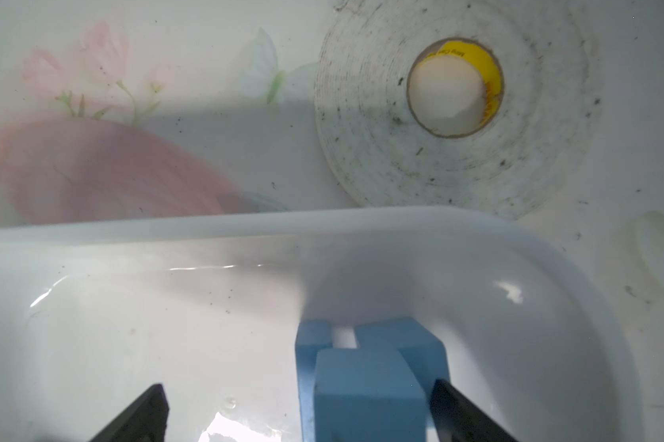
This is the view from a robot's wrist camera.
For alignment with the tape roll located at x=451, y=117, what lateral step should the arm take?
7.4 cm to the right.
According to the camera on the gripper, do we move up or down to point at the tape roll located at x=451, y=117?
Up.
The tape roll located at x=451, y=117 — how far ahead of the fingertips along the approach axis?
7.6 cm.
